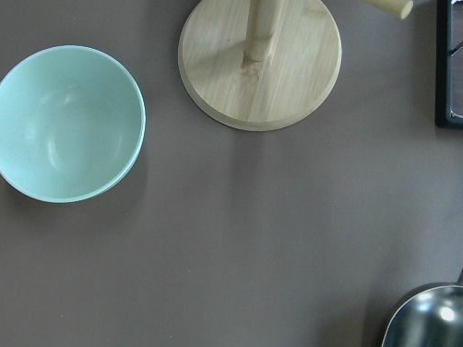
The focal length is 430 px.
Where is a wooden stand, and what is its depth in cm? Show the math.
Position in the image: (260, 54)
Endpoints: (178, 54), (340, 54)
Size in pixels = 340 − 178 = 162 px
True size ≈ 14.8 cm
Depth = focal length × true size ÷ size in pixels = 430 × 14.8 ÷ 162 = 39.3 cm
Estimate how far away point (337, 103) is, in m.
0.391
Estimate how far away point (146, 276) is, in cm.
38.2
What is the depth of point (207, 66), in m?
0.396
